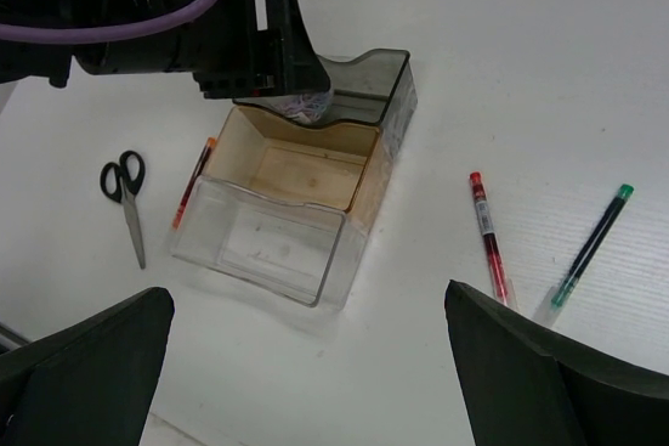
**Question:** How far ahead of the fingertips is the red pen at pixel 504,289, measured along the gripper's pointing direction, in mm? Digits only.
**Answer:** 128

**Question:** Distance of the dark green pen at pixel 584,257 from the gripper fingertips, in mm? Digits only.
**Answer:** 302

